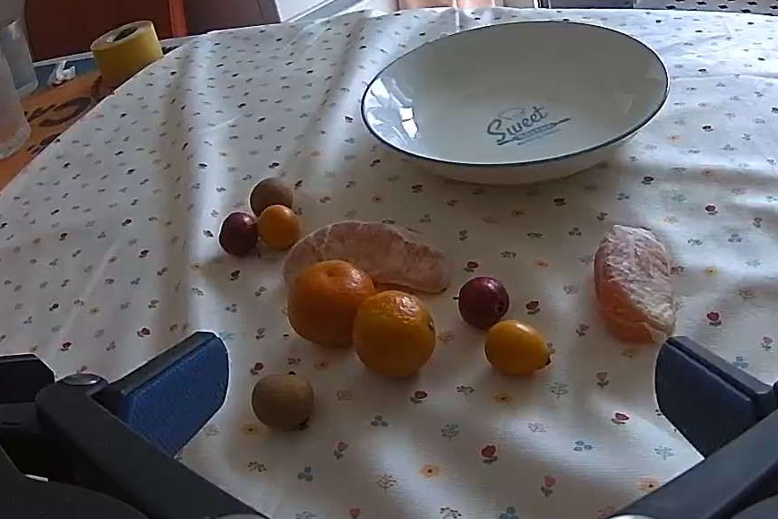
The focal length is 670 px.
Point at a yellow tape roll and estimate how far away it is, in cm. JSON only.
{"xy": [126, 52], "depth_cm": 69.2}
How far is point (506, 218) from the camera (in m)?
0.387
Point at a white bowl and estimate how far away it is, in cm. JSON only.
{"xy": [516, 103], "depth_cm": 48.8}
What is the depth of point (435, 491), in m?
0.245
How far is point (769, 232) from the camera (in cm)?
33.4
